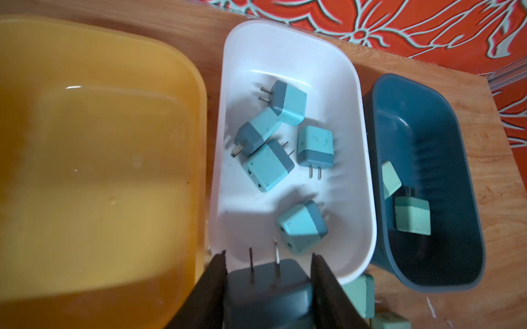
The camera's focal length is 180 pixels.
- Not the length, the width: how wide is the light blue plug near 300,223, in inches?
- 1.9 in
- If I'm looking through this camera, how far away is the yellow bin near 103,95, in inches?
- 7.4 in
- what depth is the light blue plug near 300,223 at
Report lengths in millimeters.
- 201 mm
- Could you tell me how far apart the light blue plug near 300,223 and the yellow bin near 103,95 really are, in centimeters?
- 24.1 cm
